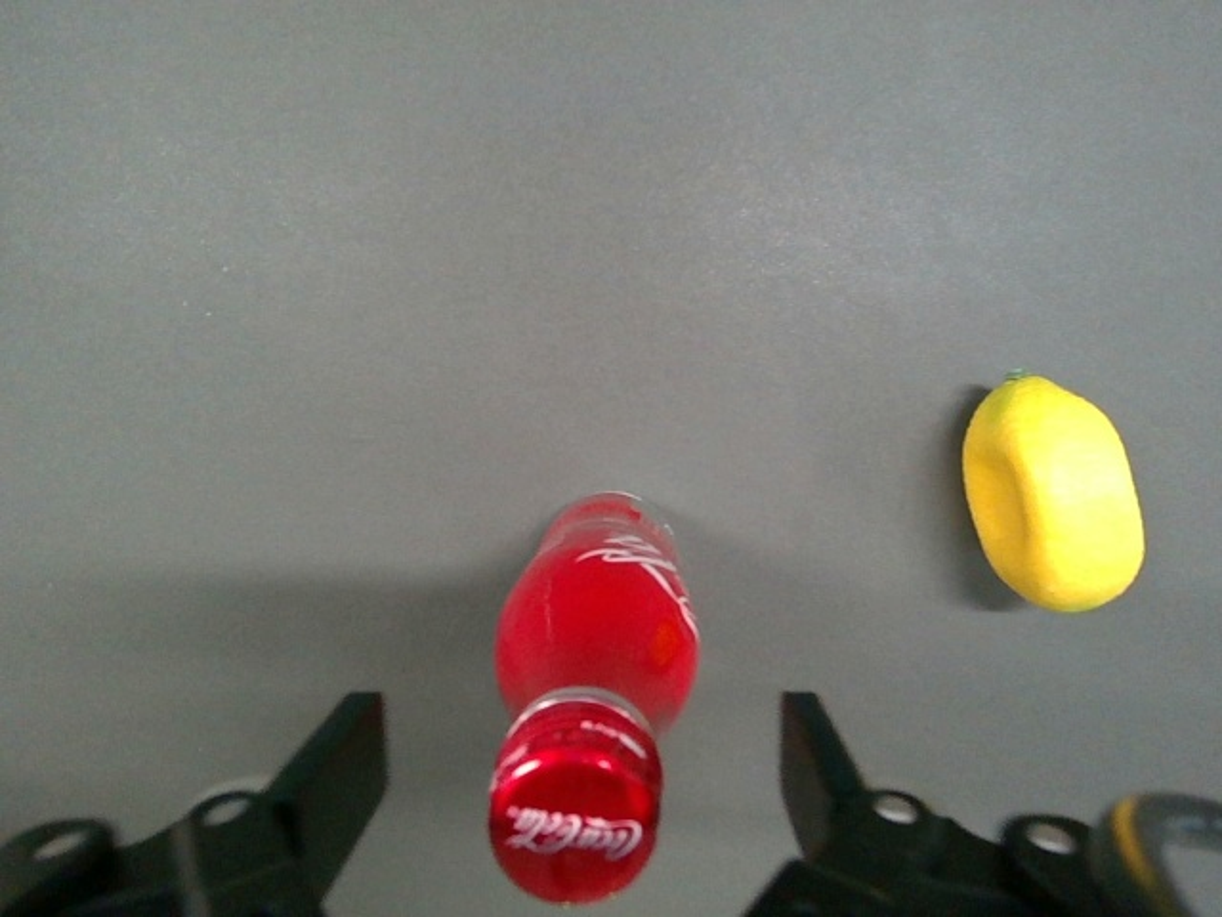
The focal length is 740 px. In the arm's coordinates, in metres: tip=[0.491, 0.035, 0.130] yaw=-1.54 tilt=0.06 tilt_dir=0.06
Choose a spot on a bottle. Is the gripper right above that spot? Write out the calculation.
Bottle: at (587, 658)
Where the gripper would land: (573, 712)
Gap right in the picture ≈ 0.003 m
Gap up in the picture ≈ 0.015 m
Picture right, in the arm's axes = (cos(yaw), sin(yaw)) = (cos(-1.54), sin(-1.54)) = (0.031, -1.000)
Picture up, in the arm's axes = (-sin(yaw), cos(yaw)) = (1.000, 0.031)
Move = gap right × picture right + gap up × picture up = 0.003 × (0.031, -1.000) + 0.015 × (1.000, 0.031) = (0.015, -0.003) m
New position = tip + move = (0.491, 0.035) + (0.015, -0.003) = (0.506, 0.032) m
Distance to move = √(0.015² + (-0.003)²) = 0.015 m
Lined up (within 0.02 m)? 0.015 < 0.02, so yes
